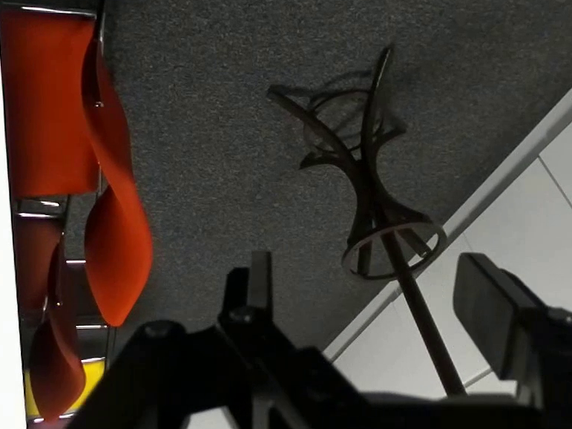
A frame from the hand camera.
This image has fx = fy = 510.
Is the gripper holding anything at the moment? No, the gripper doesn't appear to be holding anything.
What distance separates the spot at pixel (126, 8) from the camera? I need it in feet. Depth: 4 feet.
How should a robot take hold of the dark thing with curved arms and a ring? Grip its straight pole firmly
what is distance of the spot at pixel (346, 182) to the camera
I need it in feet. That's 6 feet.
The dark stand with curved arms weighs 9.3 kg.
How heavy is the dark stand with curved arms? 9.3 kg
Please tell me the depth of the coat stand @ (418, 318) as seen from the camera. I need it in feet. Close to 4 feet.
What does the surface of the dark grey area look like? Fine speckled texture
